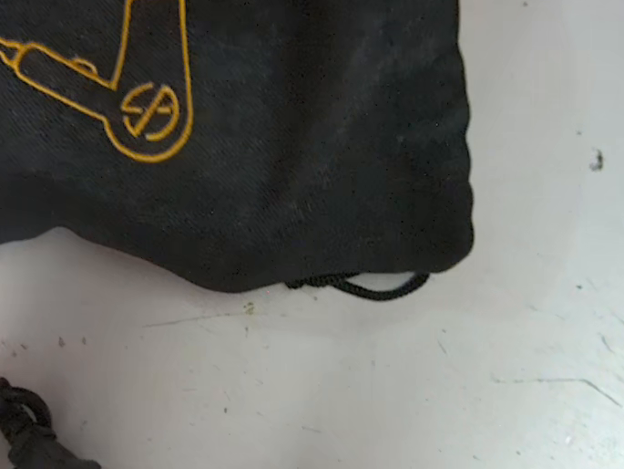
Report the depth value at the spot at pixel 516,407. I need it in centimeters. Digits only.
19.7

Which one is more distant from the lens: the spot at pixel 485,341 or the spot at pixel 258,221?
spot at pixel 485,341

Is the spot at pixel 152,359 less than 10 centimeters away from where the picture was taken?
No

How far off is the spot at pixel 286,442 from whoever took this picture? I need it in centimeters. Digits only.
20.2

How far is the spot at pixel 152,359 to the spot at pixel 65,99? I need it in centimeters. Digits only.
8.9

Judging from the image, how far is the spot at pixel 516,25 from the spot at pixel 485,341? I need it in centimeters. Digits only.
10.4

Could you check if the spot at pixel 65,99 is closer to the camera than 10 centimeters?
No

